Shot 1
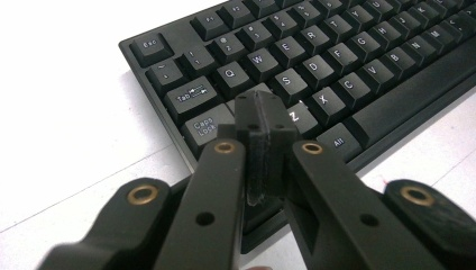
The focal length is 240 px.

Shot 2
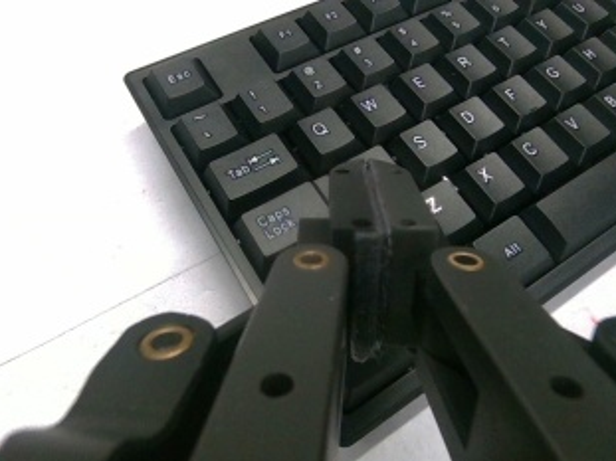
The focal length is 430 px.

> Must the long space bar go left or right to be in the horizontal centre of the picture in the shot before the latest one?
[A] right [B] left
[B] left
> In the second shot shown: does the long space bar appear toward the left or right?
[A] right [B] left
[A] right
